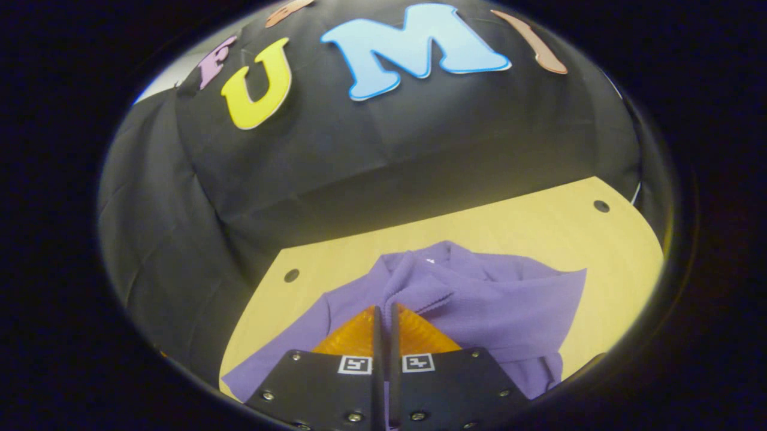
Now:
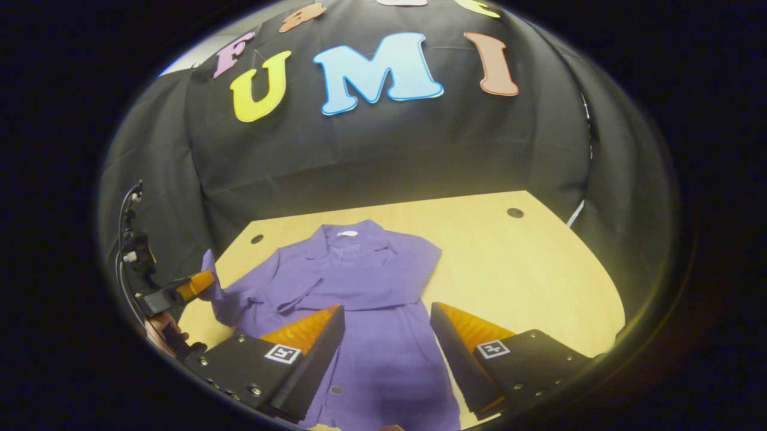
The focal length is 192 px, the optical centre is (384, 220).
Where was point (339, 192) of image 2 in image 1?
[393, 203]
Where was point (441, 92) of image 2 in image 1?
[508, 64]
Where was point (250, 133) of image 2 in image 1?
[258, 142]
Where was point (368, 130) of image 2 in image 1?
[424, 114]
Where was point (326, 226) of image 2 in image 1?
[387, 256]
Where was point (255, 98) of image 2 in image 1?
[254, 98]
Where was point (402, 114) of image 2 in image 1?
[466, 92]
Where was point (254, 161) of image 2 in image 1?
[270, 176]
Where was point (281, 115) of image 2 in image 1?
[292, 112]
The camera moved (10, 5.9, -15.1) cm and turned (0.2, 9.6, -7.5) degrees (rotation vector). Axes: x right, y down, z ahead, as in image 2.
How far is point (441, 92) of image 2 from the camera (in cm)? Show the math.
Match in image 1: (508, 64)
Lens distortion: too large to triangulate
Estimated depth ~ 38.9 cm
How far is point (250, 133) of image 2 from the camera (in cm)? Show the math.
Match in image 1: (258, 142)
Lens distortion: too large to triangulate
Estimated depth ~ 50.6 cm
